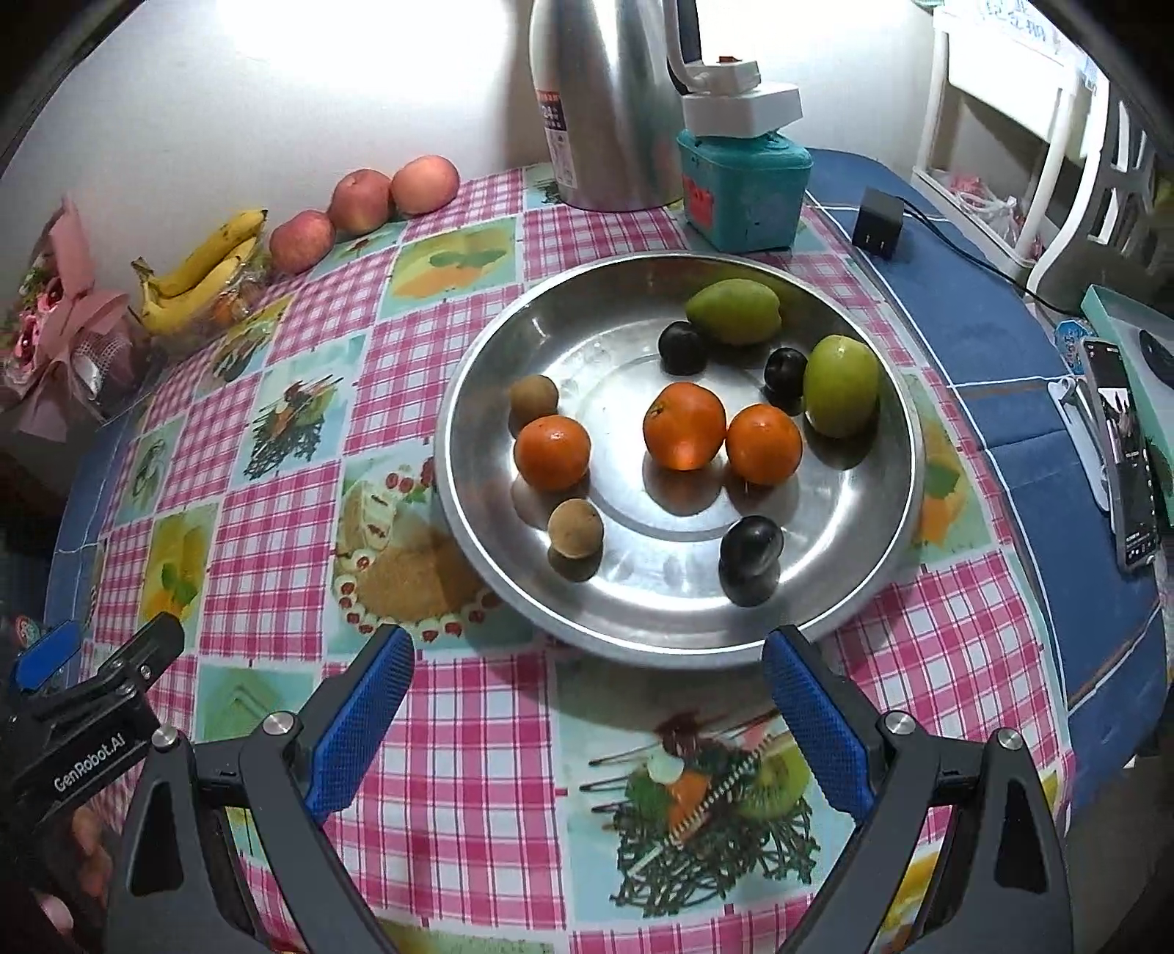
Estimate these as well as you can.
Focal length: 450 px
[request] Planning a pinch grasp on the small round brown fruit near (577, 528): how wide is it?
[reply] 24mm
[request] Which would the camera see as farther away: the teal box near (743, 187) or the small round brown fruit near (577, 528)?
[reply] The teal box
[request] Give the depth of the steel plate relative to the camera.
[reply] 194mm
